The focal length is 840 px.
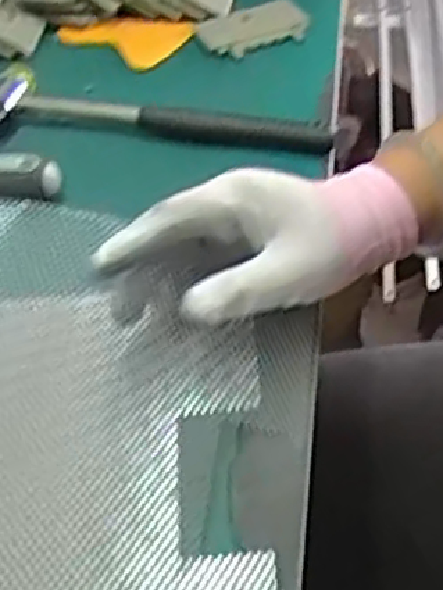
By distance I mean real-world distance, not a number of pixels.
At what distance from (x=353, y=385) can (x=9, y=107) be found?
310 mm

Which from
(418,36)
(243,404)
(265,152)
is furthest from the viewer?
(418,36)

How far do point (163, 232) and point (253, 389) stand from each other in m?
0.092

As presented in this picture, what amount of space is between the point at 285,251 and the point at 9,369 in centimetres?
15.8

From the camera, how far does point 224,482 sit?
1.294ft

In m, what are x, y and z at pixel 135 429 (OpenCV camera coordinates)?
(-0.042, 0.066, 0.424)

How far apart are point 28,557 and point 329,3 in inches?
19.18

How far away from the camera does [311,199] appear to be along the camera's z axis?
44.2cm

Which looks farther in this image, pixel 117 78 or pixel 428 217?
pixel 117 78

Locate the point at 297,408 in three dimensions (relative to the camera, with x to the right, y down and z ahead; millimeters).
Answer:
(39, 57, 423)

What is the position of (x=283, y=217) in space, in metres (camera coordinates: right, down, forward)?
(0.032, -0.040, 0.427)

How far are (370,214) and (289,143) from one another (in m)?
0.132

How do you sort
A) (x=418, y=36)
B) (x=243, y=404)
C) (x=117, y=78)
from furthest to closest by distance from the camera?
(x=418, y=36) → (x=117, y=78) → (x=243, y=404)

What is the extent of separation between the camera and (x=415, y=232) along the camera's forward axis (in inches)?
17.99

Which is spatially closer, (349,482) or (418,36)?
(349,482)

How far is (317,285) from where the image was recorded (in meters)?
0.424

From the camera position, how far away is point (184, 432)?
1.390 feet

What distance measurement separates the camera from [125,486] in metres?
0.409

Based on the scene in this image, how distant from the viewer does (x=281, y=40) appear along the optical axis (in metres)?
0.654

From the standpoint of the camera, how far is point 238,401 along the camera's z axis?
1.402 ft

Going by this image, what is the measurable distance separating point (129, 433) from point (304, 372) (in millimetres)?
92

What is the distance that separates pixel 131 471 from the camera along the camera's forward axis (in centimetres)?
41.2

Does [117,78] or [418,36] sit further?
[418,36]
